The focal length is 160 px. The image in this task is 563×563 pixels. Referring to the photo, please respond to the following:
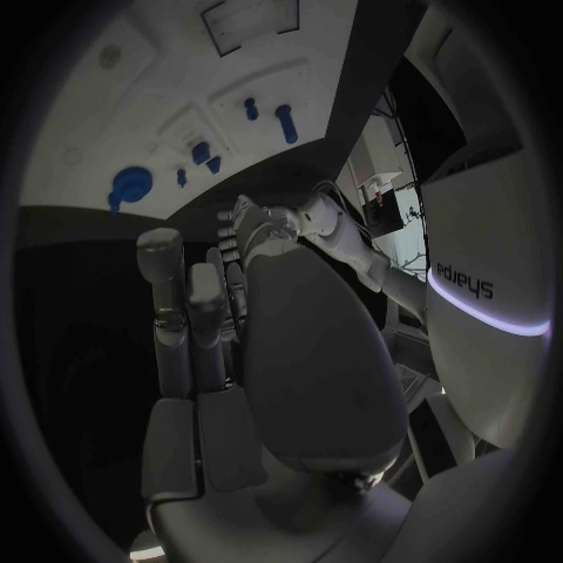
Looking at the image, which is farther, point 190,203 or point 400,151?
point 400,151

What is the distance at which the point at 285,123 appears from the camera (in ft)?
0.50

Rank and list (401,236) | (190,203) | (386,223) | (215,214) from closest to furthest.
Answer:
(190,203) < (215,214) < (386,223) < (401,236)

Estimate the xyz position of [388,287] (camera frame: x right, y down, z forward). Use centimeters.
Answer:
(36.5, 1.7, 44.3)

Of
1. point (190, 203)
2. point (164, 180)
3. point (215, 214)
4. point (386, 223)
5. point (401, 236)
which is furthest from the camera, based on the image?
point (401, 236)

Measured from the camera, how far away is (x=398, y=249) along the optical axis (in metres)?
2.86

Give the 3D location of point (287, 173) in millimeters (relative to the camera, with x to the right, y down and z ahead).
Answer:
(26, -217, 359)

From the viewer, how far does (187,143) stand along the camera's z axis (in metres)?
0.15

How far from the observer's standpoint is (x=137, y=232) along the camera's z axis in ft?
0.92

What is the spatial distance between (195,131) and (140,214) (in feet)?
0.65

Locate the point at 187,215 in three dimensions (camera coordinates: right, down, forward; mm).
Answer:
(-222, -131, 339)

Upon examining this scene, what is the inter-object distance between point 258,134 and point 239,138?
29mm

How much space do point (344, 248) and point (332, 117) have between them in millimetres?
275

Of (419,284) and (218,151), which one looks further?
(419,284)

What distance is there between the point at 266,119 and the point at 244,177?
14.7cm

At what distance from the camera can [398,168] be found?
3.725 feet

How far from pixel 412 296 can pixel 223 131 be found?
55.8 centimetres

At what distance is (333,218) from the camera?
370 millimetres

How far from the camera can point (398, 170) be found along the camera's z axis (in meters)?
1.14

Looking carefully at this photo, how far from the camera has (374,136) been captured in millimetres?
1087

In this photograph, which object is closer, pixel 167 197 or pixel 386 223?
pixel 167 197

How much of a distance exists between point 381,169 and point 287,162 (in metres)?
1.41

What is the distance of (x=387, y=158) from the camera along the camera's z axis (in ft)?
3.68
